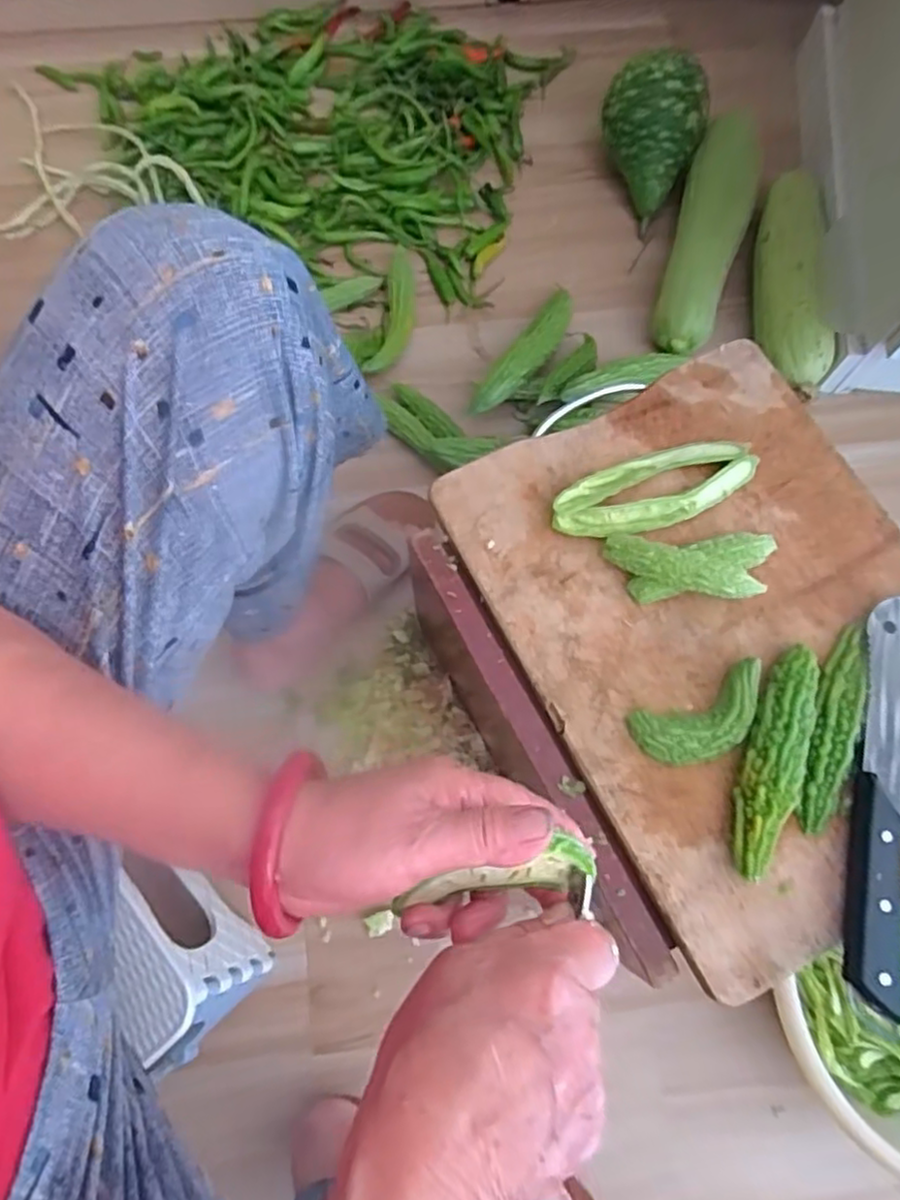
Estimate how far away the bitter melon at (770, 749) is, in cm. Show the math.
Edge pixels: (807, 647), (744, 879)
Actual size ≈ 15.5 cm
Apparent size = sqrt((807 - 744)^2 + (879 - 647)^2) = 240 px
Focal length ≈ 690 px
Depth = focal length * actual size / apparent size = 690 * 15.5 / 240 = 44.6 cm
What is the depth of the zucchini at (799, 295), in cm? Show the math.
Edge pixels: (783, 173), (806, 396)
Actual size ≈ 26.1 cm
Apparent size = sqrt((806 - 783)^2 + (396 - 173)^2) = 224 px
Depth = focal length * actual size / apparent size = 690 * 26.1 / 224 = 80.4 cm
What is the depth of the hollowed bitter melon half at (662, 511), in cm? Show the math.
Edge pixels: (552, 524), (758, 458)
Actual size ≈ 16.1 cm
Apparent size = sqrt((758 - 552)^2 + (524 - 458)^2) = 216 px
Depth = focal length * actual size / apparent size = 690 * 16.1 / 216 = 51.4 cm
